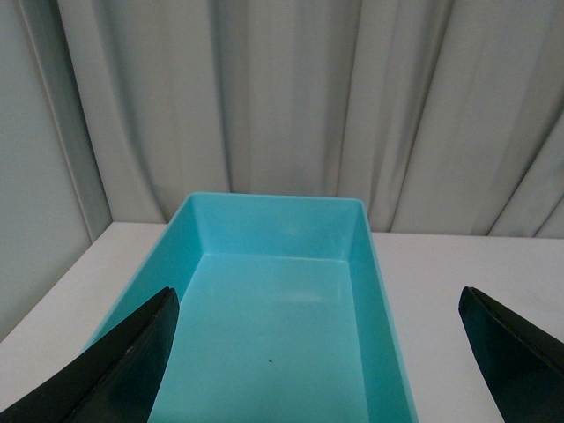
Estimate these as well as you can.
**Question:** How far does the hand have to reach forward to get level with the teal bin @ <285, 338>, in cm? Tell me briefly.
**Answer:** The gripper's remaining advance to be level with the teal bin @ <285, 338> is 19.7 cm.

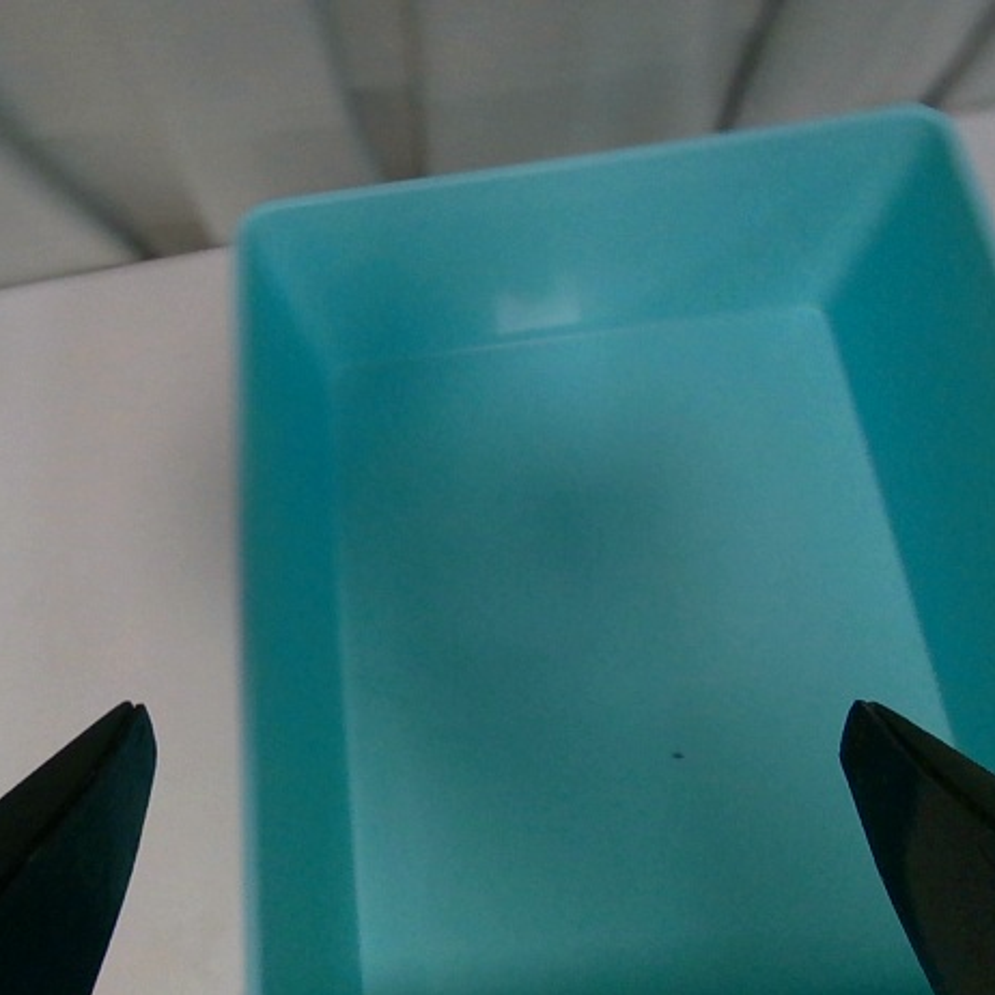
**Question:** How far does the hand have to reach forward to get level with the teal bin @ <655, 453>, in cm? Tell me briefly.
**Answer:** The gripper's remaining advance to be level with the teal bin @ <655, 453> is 24.3 cm.

